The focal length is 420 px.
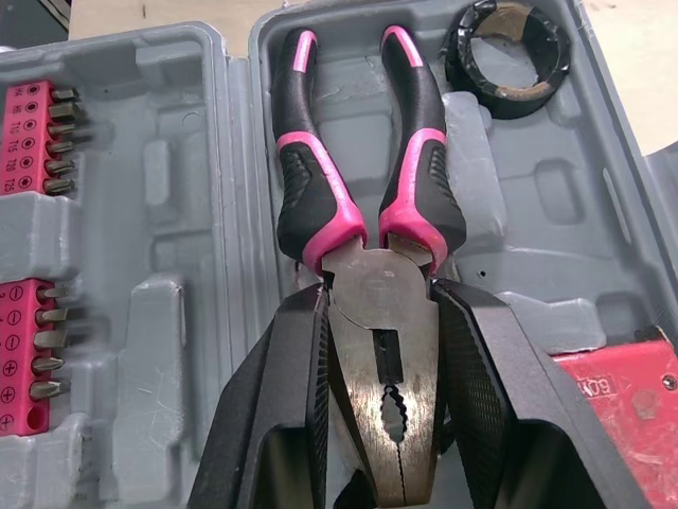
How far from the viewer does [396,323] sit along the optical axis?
88 millimetres

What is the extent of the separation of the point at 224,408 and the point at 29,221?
0.119m

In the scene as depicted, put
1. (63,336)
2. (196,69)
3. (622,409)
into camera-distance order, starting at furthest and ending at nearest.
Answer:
(196,69)
(63,336)
(622,409)

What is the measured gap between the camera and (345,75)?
164 millimetres

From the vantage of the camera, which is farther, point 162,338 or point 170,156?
point 170,156

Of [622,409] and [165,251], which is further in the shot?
[165,251]

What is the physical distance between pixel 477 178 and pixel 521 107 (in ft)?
0.111

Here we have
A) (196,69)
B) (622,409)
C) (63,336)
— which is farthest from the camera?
(196,69)

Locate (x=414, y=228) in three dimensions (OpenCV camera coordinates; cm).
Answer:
(1.7, -0.6, 9.8)

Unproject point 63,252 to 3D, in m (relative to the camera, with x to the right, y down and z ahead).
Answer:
(-0.093, 0.000, 0.137)

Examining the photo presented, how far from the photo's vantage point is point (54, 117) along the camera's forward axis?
0.502ft

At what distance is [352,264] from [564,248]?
0.267 feet

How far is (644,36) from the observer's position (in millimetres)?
173

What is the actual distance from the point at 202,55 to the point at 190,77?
1.1cm

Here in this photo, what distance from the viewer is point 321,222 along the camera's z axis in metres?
0.100

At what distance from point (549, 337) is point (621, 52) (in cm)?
13.1

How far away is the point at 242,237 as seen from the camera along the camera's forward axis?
134 millimetres

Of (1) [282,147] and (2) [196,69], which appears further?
(2) [196,69]

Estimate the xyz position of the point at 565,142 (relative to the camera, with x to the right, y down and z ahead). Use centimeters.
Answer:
(7.9, -3.9, 14.6)

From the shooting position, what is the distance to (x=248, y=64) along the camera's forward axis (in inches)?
5.88

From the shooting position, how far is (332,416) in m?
0.090

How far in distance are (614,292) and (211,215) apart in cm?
13.5

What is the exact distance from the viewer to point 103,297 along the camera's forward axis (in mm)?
140
